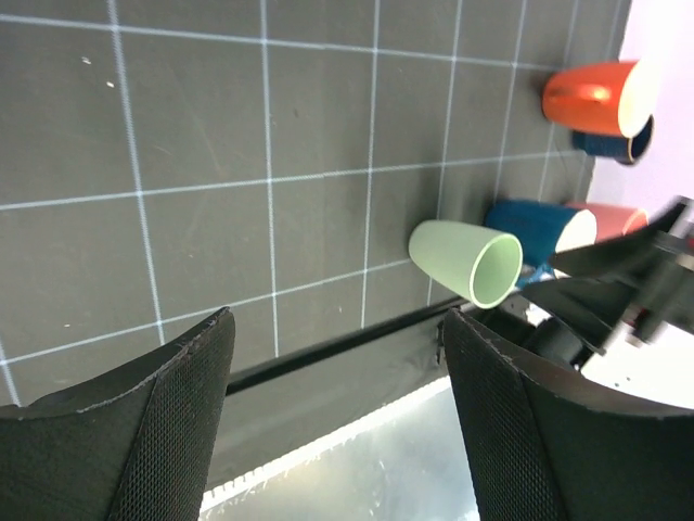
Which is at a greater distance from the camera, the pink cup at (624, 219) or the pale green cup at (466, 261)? the pink cup
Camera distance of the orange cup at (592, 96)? 46.2 cm
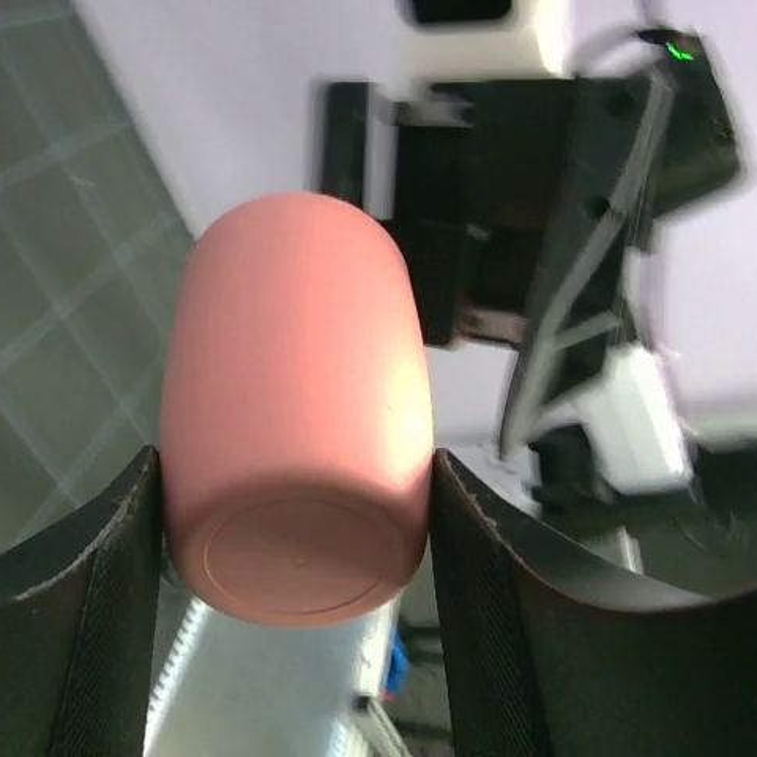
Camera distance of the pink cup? 12.0 cm
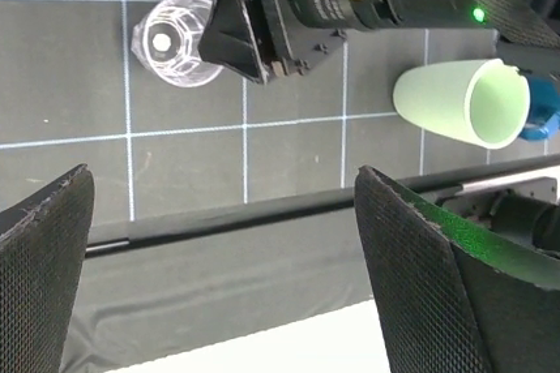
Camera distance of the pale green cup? 42.6 cm
